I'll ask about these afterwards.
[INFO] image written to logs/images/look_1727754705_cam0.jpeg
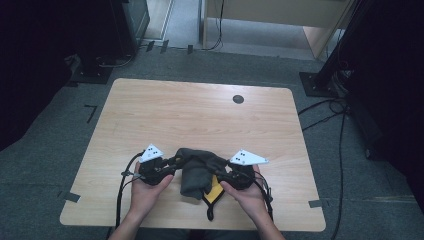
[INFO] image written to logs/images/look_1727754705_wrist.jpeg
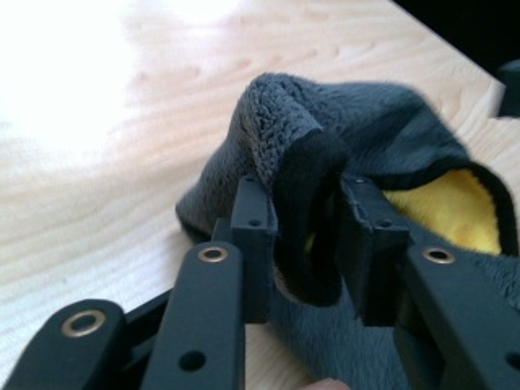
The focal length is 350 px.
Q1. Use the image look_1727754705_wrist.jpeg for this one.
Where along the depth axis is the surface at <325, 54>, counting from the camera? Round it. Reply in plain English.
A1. About 35 cm.

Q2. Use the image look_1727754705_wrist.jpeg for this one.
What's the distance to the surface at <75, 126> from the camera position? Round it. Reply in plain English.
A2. Depth: 20 cm.

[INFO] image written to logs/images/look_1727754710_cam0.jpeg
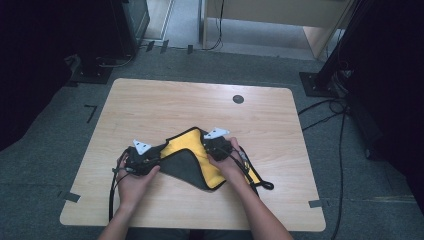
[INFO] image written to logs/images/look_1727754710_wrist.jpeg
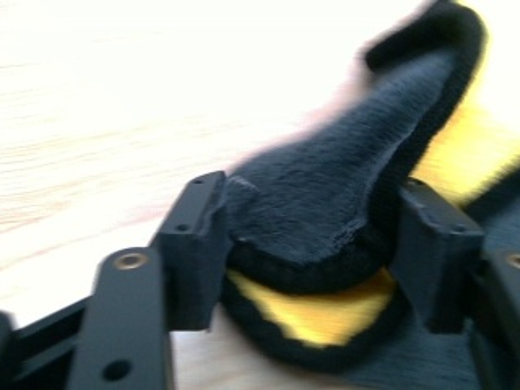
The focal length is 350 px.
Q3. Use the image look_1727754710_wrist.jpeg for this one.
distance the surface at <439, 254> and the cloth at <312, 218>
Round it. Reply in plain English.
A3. Somewhere around 4 cm.

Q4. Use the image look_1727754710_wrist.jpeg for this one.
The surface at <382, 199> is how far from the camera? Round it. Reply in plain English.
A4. Looks like 9 cm.

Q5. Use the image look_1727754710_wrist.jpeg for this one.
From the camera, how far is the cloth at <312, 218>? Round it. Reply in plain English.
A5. About 10 cm from the camera.

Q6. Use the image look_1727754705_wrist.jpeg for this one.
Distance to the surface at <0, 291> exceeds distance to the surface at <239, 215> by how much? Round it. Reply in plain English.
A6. The surface at <0, 291> is 6 cm farther back.

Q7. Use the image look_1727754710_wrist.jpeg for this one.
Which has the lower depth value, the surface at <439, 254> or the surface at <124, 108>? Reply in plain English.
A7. Pretty sure it's the surface at <439, 254>.

